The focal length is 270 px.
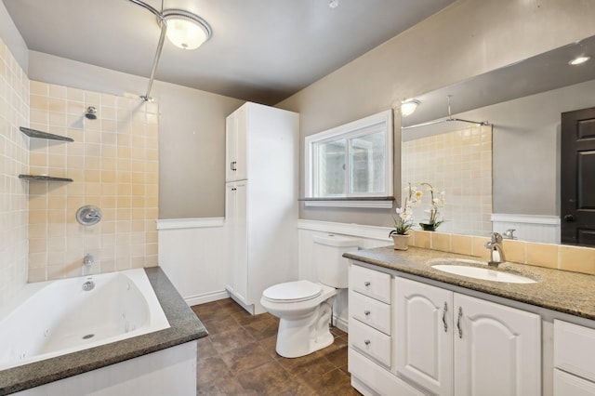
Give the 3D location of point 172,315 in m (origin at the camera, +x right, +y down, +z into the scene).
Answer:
(-0.69, 0.65, 1.46)

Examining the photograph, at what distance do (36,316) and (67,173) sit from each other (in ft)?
3.83

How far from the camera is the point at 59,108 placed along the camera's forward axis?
2293 mm

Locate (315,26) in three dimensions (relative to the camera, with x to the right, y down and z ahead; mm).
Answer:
(128, -1207, 1864)

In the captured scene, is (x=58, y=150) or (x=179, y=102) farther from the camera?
(x=179, y=102)

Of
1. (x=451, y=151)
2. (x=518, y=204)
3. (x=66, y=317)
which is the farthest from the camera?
(x=66, y=317)

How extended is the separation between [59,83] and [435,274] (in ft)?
10.6

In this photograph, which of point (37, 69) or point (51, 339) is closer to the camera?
point (51, 339)

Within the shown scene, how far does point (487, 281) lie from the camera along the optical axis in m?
1.11

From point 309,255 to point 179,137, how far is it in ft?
6.20

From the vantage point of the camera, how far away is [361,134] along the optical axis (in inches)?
92.3

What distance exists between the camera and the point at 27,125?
215 cm

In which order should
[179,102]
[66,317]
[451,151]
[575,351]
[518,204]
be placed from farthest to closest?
1. [179,102]
2. [66,317]
3. [451,151]
4. [518,204]
5. [575,351]

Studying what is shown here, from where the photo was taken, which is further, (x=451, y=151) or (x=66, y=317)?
(x=66, y=317)

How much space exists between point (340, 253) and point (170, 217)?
184 centimetres

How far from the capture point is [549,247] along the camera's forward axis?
4.24 feet

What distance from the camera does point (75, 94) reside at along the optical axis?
236cm

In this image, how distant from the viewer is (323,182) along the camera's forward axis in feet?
9.34

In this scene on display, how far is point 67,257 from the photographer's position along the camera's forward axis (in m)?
2.31

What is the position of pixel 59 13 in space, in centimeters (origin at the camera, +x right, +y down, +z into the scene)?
(-158, -122, 176)

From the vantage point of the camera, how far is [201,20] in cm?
179

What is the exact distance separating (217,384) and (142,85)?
9.02ft

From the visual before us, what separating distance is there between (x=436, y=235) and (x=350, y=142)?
3.71 ft
